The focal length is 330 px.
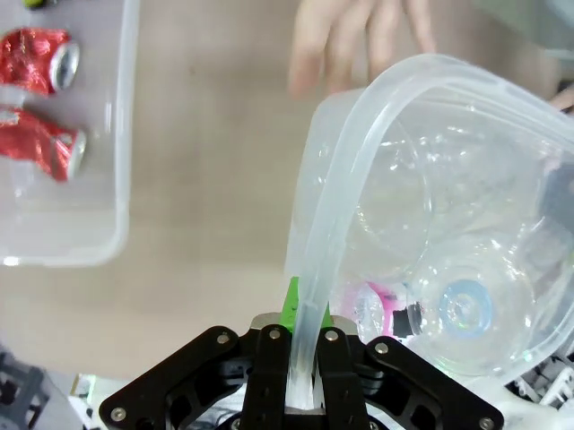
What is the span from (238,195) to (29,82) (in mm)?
265

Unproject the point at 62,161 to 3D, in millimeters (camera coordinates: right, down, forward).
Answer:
(-216, -56, 258)

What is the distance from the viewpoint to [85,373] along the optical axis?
0.40 metres

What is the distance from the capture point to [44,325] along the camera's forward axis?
1.192 feet

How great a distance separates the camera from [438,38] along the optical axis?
32.7cm

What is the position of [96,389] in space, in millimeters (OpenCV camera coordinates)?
(-373, 332, 498)

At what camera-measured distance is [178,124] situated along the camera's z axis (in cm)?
31.4

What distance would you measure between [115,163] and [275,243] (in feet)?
0.68

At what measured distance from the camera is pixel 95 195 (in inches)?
12.64

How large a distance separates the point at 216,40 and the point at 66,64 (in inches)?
6.24

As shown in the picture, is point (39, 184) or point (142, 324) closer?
point (39, 184)

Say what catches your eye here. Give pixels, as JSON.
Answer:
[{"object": "blue-capped bottle", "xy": [462, 305]}, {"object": "pink label", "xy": [388, 305]}]

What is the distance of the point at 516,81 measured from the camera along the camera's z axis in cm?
36.6

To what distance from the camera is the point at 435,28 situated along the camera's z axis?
1.053 feet

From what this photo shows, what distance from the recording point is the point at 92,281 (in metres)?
0.35

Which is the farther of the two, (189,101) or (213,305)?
(213,305)

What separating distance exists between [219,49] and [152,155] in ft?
0.43

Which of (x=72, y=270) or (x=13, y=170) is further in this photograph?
(x=72, y=270)
